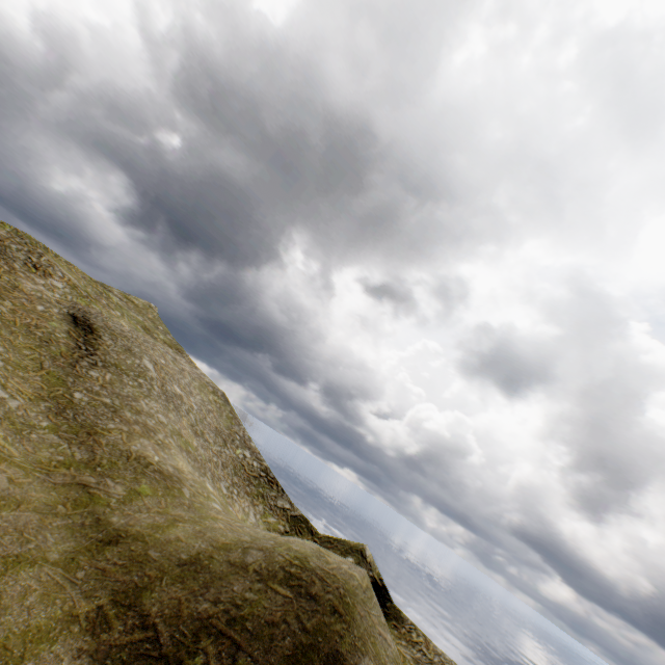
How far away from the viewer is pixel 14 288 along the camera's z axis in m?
29.5

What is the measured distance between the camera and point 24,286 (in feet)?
102

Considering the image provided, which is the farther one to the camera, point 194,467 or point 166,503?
point 194,467

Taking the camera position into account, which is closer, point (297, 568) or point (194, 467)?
point (297, 568)

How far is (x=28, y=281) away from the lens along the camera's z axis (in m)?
32.5

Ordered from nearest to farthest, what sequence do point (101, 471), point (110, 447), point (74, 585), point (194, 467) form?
point (74, 585), point (101, 471), point (110, 447), point (194, 467)

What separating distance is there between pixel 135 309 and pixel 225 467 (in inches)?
1513

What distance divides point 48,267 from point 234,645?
4299 centimetres

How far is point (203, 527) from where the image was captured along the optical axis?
18.0 m

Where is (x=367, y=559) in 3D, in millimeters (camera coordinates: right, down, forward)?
(3723, 24283, 35562)

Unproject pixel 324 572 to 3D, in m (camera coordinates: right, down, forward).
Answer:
(-0.39, 12.11, 16.81)

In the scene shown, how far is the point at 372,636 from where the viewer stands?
15320mm

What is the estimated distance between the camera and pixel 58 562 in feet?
42.5

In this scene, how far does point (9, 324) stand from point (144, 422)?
12255 mm

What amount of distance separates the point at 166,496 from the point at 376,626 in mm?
13381

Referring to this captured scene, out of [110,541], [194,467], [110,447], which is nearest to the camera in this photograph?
[110,541]

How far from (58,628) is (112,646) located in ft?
6.02

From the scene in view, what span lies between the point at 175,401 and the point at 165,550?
869 inches

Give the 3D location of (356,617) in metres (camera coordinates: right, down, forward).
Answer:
(1.11, 12.99, 15.14)

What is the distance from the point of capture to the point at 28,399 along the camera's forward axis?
67.1 feet

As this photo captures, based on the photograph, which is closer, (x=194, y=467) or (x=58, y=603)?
(x=58, y=603)

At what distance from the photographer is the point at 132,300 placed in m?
63.1

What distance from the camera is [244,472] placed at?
41.3 meters
